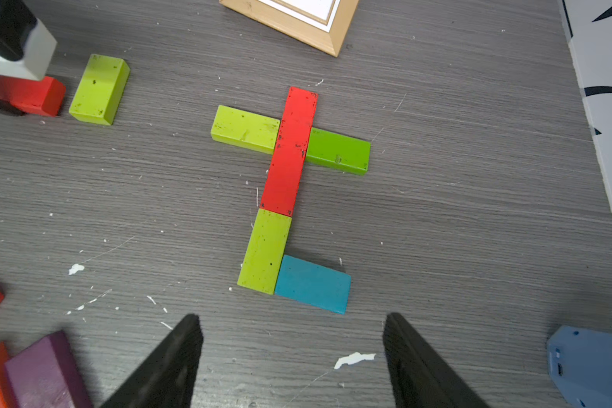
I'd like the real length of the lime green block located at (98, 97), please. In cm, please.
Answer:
approx. 6.2 cm
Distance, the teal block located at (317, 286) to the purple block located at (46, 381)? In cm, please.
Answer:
approx. 19.1 cm
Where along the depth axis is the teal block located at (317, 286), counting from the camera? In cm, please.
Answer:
approx. 20.6 cm
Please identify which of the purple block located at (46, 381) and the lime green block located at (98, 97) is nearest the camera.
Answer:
the purple block
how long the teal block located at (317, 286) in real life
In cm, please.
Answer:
approx. 5.7 cm
